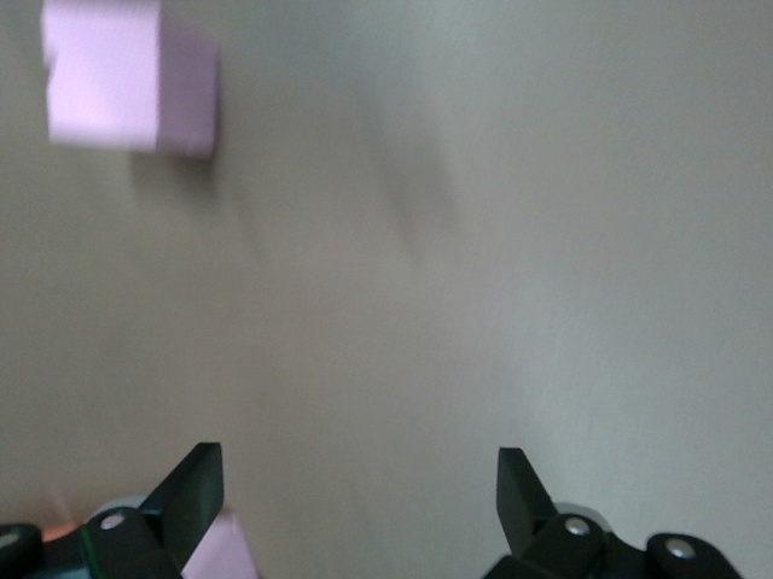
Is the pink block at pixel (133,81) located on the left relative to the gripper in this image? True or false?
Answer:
True.
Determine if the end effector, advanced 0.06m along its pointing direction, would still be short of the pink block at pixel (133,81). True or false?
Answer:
True.
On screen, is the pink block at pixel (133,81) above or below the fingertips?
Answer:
Above.
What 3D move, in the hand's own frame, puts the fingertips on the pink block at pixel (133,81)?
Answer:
Left 0.116m, up 0.161m and forward 0.077m.
